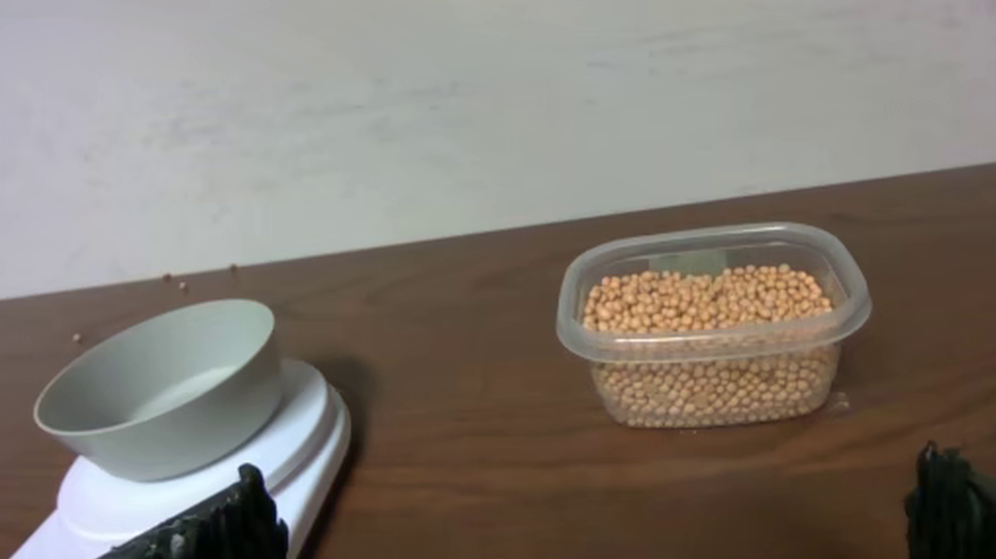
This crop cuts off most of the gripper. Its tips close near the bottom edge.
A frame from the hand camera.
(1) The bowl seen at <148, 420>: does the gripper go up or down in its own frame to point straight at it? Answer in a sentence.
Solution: Move the gripper down.
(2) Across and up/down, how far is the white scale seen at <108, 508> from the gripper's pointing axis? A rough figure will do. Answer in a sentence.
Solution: It's 10 in left and 6 in down.
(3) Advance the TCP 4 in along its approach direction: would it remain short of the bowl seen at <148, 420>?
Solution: yes
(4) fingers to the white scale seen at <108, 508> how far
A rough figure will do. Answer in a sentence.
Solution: It measures 13 in.
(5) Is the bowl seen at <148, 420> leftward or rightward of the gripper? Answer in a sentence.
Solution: For the bowl seen at <148, 420>, it's left.
